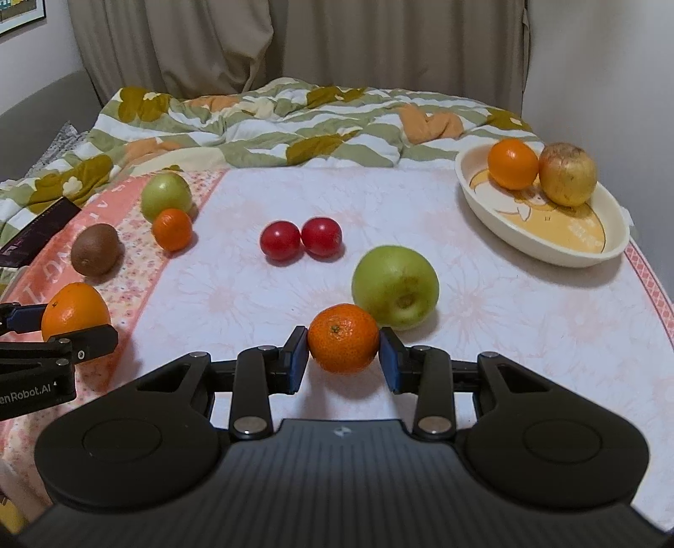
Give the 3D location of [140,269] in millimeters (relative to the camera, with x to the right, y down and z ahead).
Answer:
(-181, 9, 242)

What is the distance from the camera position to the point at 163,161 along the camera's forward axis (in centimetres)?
70.0

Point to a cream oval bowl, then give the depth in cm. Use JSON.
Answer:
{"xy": [548, 245], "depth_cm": 19.5}

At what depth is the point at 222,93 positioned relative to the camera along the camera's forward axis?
3.979 ft

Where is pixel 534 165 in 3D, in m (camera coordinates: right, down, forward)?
(0.199, -0.096, 0.269)

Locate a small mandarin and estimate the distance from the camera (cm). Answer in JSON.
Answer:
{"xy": [343, 337], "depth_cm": 12.7}

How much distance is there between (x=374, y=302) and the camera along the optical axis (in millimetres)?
173

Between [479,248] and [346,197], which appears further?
[346,197]

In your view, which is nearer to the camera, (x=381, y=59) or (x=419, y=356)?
(x=419, y=356)

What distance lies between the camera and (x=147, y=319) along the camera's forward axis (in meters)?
0.20

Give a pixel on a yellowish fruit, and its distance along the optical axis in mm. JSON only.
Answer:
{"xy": [568, 173], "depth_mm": 241}

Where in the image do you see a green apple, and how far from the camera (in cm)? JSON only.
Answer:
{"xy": [396, 287], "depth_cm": 16.9}

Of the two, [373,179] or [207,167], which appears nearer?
[373,179]

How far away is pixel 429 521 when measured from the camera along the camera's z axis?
3.3 centimetres

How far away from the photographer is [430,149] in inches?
30.50

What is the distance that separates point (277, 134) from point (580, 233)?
0.76 metres

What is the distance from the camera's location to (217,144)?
863mm

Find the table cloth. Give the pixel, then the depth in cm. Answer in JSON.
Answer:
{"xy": [506, 337], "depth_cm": 18.5}

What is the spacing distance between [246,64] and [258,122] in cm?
54.2

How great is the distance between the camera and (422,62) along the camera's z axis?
1162mm

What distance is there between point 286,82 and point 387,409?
130.9 centimetres

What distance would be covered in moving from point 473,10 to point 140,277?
1491 millimetres
